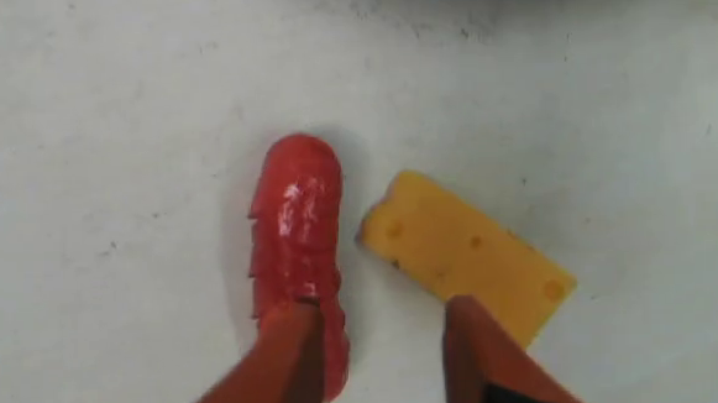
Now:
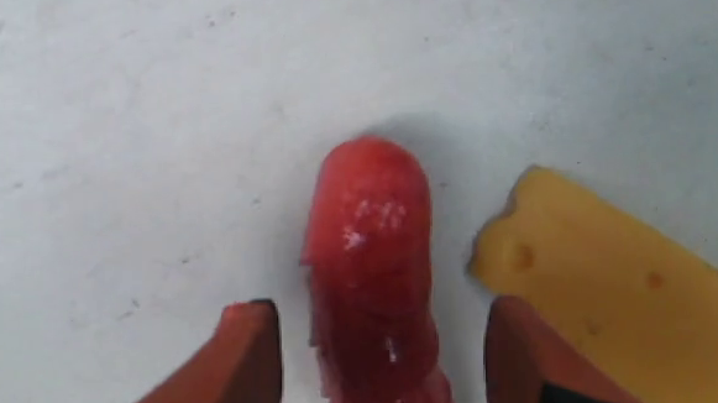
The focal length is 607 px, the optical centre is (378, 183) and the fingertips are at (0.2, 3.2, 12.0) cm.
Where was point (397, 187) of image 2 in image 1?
[322, 168]
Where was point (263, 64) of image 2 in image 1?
[230, 82]
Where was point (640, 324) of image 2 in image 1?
[467, 269]
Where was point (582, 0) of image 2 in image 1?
[438, 67]
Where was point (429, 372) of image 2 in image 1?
[332, 298]
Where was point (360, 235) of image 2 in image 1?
[296, 198]
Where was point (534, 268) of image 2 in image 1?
[402, 237]
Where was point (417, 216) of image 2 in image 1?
[334, 190]
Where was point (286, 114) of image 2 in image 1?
[242, 116]
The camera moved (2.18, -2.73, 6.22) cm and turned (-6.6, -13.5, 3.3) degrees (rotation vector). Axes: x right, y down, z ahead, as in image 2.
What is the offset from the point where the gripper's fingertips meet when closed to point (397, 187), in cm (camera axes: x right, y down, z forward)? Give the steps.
Same point in image 1: (322, 168)
Lens distortion: small
Corrected for the turn = (322, 168) rotated by (6.6, 13.5, -3.3) degrees = (463, 96)
Disparity in y = 96 - 187 = -91 px
Pixels from centre = 96 - 183 = -87 px
Depth = (focal length * move down - pixels from centre * move ahead) / disparity = (607 * (-2.73) - (-87) * 6.22) / (-91) = (-1657.11 - (-541.14)) / (-91) = -1115.97 / (-91) = 12.3 cm
Right of the camera = (x - centre x) * depth / focal length = (397 - 378) * 12.3 / 607 = 0.4 cm
Down from the camera = (y - centre y) * depth / focal length = (187 - 183) * 12.3 / 607 = 0.1 cm
Offset = (right, down, depth) - fingertips = (0.4, 0.1, 12.3) - (0.2, 3.2, 12.0) = (0.2, -3.1, 0.3) cm
Is that point where the fingertips would close? no
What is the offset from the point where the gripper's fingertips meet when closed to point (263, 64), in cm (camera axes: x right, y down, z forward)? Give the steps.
Same point in image 1: (230, 82)
Lens distortion: small
Corrected for the turn = (230, 82) rotated by (6.6, 13.5, -3.3) degrees = (367, 17)
Disparity in x = 367 - 263 = 104 px
Pixels from centre = 367 - 378 = -11 px
Depth = (focal length * move right - pixels from centre * move ahead) / disparity = (607 * 2.18 - (-11) * 6.22) / 104 = (1323.26 - (-68.42)) / 104 = 1391.68 / 104 = 13.4 cm
Right of the camera = (x - centre x) * depth / focal length = (263 - 378) * 13.4 / 607 = -2.5 cm
Down from the camera = (y - centre y) * depth / focal length = (64 - 183) * 13.4 / 607 = -2.6 cm
Offset = (right, down, depth) - fingertips = (-2.5, -2.6, 13.4) - (0.2, 3.2, 12.0) = (-2.7, -5.8, 1.4) cm
Is that point where the fingertips would close? no
